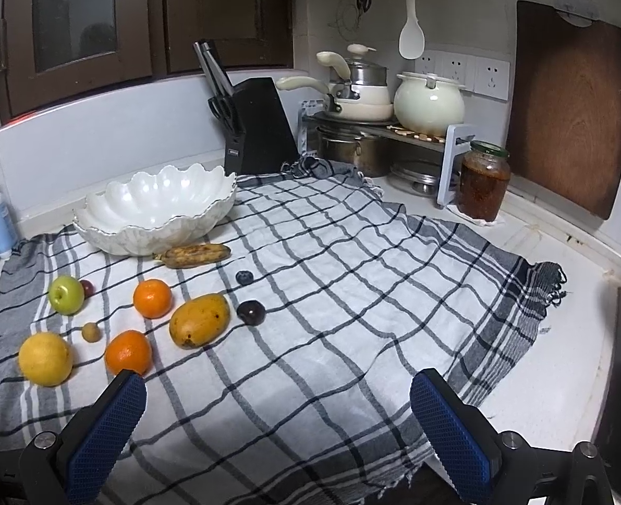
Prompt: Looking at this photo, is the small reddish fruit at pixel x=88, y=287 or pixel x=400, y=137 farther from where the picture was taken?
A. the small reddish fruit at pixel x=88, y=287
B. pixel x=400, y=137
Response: B. pixel x=400, y=137

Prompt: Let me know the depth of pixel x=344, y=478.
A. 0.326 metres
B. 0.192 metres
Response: B. 0.192 metres

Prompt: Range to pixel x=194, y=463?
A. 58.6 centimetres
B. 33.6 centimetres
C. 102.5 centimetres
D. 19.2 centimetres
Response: D. 19.2 centimetres

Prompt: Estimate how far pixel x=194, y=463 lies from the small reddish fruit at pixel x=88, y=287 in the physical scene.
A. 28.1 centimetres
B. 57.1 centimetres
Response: A. 28.1 centimetres

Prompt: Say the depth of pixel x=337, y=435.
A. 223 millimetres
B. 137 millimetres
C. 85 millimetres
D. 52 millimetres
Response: A. 223 millimetres

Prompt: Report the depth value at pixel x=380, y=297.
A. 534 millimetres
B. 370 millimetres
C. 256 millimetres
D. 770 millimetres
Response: B. 370 millimetres

